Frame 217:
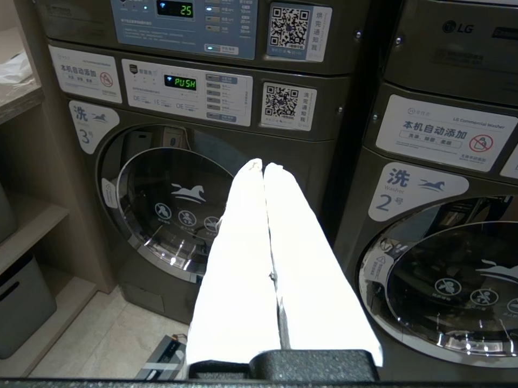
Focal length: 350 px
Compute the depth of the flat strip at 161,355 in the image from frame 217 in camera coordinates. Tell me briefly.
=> The camera is 1150 millimetres from the flat strip at 161,355 in the image from frame 217.
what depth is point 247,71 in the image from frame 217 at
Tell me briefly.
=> 653 millimetres.
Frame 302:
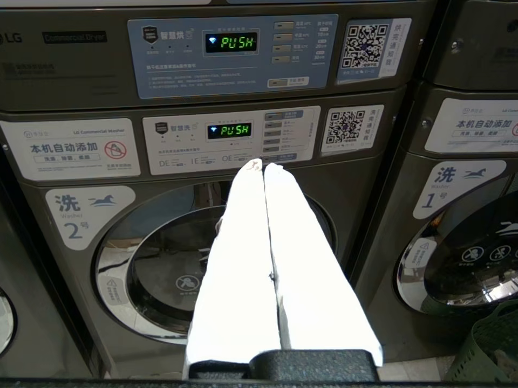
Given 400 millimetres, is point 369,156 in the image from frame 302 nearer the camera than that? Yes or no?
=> no
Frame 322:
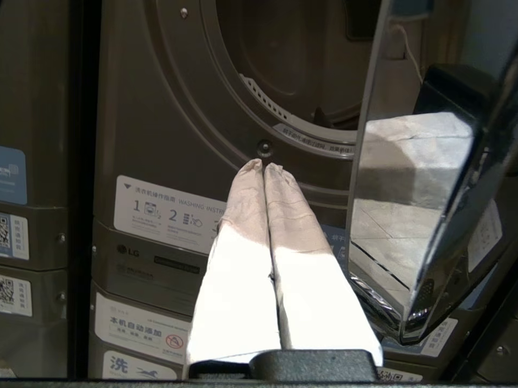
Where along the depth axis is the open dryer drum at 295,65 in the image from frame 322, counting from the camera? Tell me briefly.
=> Somewhere near 1032 millimetres.
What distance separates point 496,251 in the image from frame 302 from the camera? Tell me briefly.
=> Around 931 millimetres.
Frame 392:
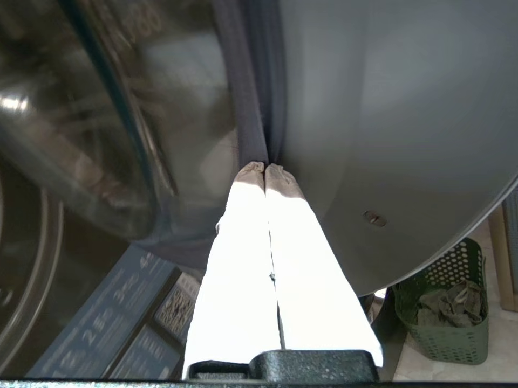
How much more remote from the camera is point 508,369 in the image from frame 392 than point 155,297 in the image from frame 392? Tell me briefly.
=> About 698 millimetres.
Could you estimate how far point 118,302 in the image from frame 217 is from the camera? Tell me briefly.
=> 1336 millimetres.
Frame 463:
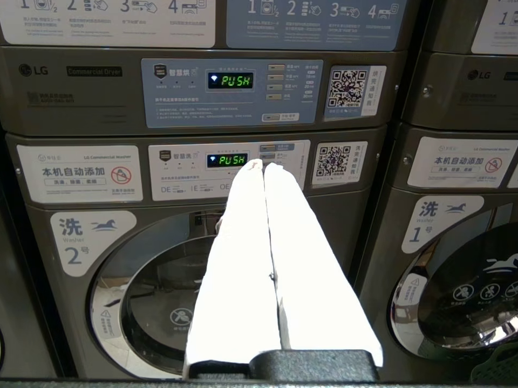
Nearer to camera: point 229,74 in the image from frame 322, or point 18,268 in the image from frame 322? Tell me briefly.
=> Looks like point 229,74 in the image from frame 322.
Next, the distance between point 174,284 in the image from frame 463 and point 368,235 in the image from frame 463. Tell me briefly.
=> My estimate is 456 millimetres.
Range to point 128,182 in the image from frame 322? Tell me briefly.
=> Close to 505 millimetres.
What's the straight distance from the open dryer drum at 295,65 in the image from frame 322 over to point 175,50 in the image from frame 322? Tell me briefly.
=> I get 649 millimetres.
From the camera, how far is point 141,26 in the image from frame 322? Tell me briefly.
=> Maybe 434 millimetres.
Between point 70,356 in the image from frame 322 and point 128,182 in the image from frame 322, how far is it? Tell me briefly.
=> About 477 millimetres.
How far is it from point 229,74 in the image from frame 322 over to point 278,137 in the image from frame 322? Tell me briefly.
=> They're about 106 millimetres apart.
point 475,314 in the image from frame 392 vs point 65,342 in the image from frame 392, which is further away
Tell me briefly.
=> point 475,314 in the image from frame 392
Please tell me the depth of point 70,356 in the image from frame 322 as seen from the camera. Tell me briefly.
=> Its depth is about 722 millimetres.
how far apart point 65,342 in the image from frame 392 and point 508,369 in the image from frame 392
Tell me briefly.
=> About 1443 millimetres.
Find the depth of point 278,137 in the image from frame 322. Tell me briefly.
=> 495 millimetres.
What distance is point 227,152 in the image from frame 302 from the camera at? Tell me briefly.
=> It's about 580 millimetres away.
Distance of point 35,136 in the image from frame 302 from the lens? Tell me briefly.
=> About 492 millimetres.
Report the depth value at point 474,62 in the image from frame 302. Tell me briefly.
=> Close to 580 millimetres.
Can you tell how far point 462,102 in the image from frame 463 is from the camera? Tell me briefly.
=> The depth is 650 millimetres.
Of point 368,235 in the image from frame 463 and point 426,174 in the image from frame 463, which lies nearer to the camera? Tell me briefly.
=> Point 426,174 in the image from frame 463 sits closer.
